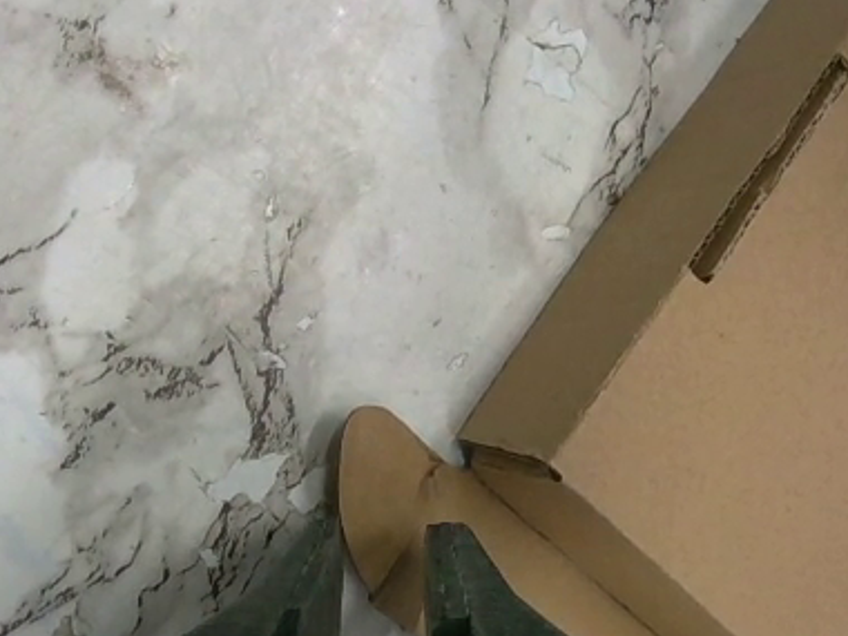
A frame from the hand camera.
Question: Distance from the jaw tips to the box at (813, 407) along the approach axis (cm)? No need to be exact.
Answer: around 2 centimeters

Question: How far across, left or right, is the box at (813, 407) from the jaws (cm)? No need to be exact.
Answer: 8 centimeters right

